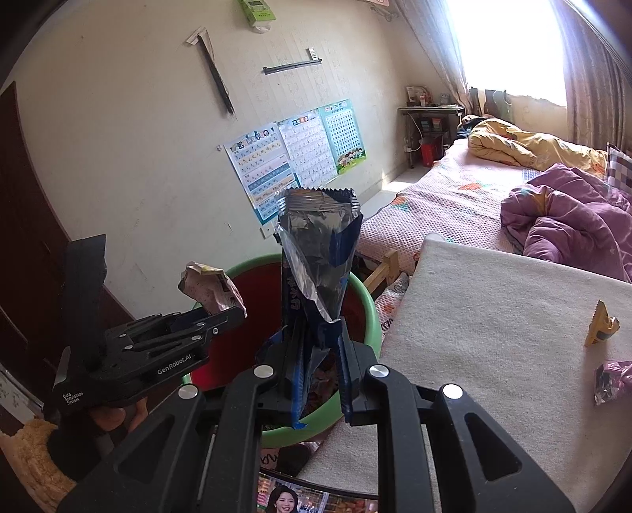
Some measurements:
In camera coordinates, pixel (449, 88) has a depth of 70 in.
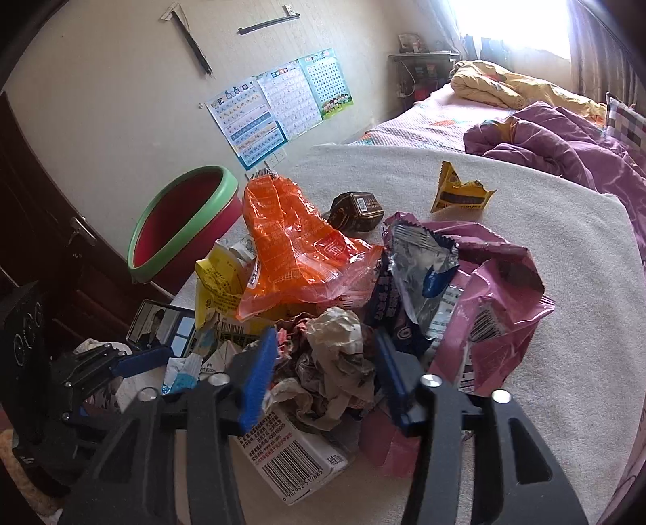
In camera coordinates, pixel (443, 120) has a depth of 39 in.
